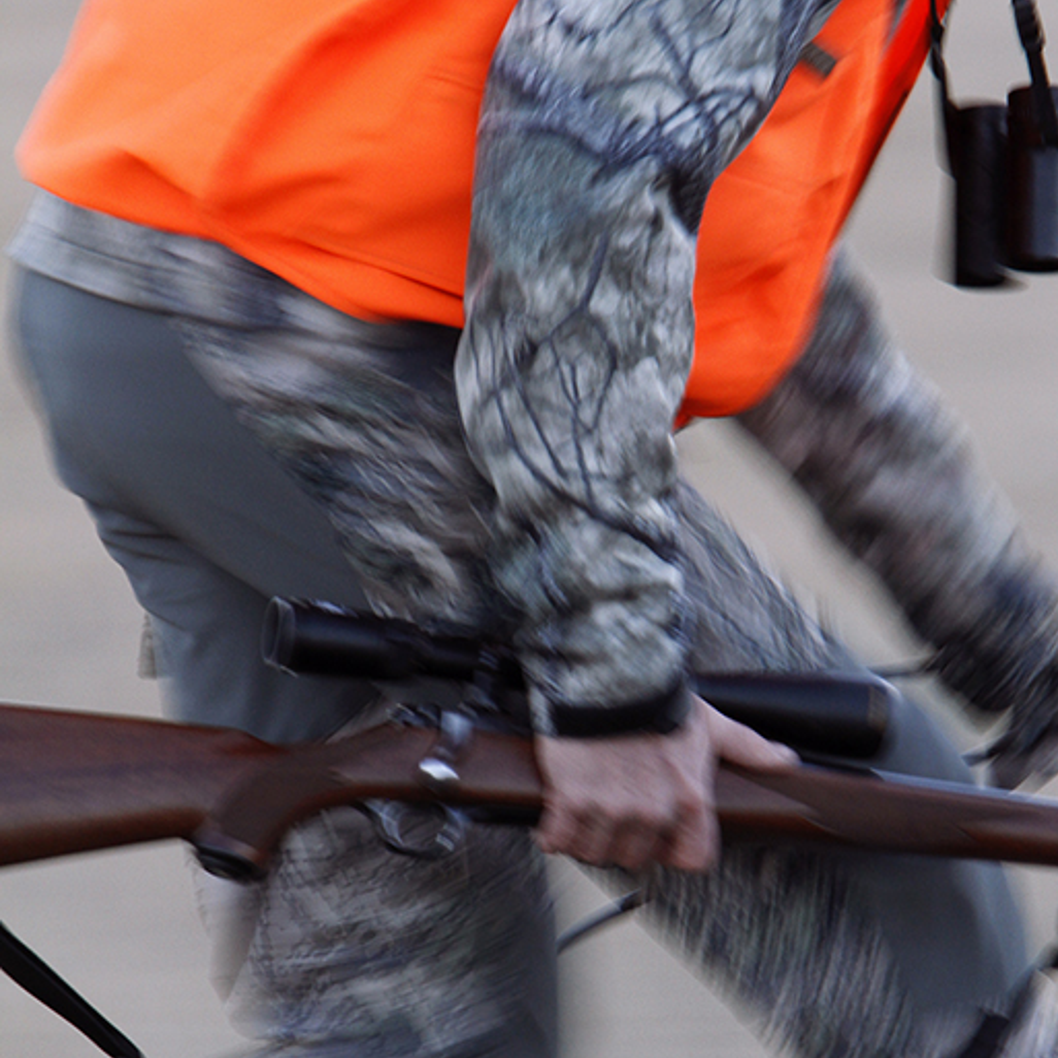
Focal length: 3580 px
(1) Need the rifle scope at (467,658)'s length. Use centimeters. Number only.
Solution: 30.6
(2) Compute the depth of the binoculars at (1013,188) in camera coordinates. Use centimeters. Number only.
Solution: 194.6
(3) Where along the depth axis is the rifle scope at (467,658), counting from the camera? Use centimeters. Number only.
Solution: 173.0
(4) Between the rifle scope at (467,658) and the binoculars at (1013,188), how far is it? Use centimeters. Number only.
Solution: 44.1
